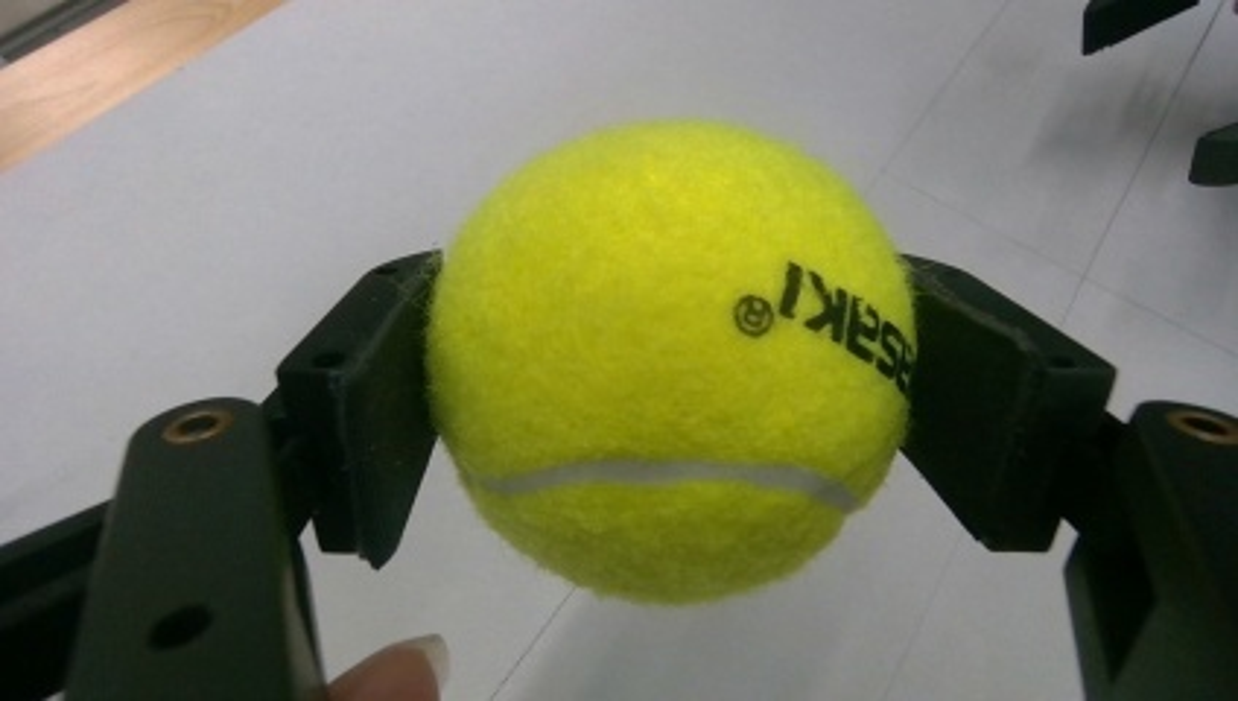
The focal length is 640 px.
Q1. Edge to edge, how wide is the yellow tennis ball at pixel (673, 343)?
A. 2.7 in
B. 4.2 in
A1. A

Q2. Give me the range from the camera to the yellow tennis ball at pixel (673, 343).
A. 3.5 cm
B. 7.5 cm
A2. B

